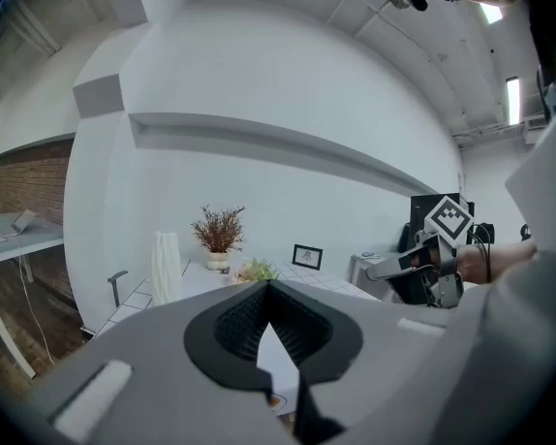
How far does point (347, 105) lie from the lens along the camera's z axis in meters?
0.785

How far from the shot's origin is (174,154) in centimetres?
67.1

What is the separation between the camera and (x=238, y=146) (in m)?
0.773

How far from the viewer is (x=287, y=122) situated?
2.239 ft

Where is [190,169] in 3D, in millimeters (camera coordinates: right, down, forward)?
(-493, -296, 709)

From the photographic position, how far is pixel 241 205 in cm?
81.5

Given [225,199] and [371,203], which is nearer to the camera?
[225,199]

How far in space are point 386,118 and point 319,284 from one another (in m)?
1.413

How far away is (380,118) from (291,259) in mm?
1302

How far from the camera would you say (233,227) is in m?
0.616

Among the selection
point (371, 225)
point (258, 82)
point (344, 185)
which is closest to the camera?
point (258, 82)

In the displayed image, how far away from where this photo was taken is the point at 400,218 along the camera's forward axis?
1268 mm

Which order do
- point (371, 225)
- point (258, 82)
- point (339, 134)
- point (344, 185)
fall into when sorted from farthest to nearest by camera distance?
point (371, 225), point (344, 185), point (339, 134), point (258, 82)

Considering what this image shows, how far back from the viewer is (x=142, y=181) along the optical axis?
0.630 metres

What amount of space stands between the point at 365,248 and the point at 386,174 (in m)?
0.721

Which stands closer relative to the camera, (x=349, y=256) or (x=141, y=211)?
(x=141, y=211)

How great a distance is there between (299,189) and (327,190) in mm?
216

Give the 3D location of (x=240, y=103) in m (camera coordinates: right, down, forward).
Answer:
(-0.188, -0.616, 0.602)

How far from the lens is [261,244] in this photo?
2.861ft

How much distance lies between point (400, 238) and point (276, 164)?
4.844 ft

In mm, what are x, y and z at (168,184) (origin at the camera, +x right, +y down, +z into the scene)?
(-618, -206, 680)

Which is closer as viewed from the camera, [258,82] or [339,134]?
[258,82]

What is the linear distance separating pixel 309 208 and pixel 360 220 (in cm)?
48.4
